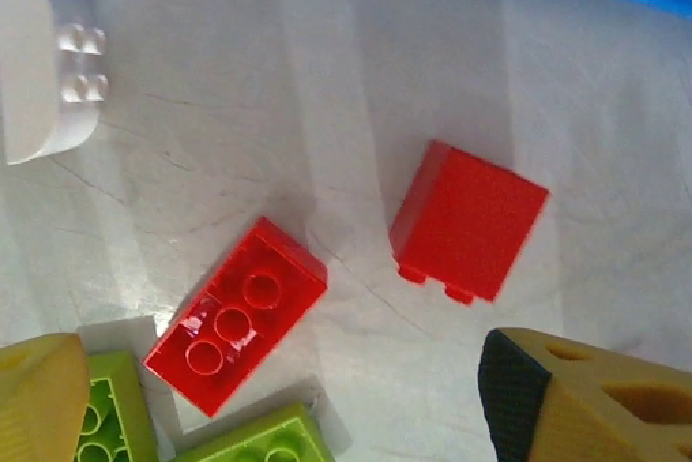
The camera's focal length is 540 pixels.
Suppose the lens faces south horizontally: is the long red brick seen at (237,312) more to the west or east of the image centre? east
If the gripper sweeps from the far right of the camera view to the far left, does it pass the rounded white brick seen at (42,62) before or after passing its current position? after
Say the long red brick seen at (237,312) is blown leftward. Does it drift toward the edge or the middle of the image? the edge
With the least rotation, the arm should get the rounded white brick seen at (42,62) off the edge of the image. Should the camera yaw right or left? right
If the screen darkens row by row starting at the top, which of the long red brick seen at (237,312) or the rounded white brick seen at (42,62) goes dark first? the rounded white brick
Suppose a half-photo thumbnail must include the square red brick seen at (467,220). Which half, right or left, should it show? right
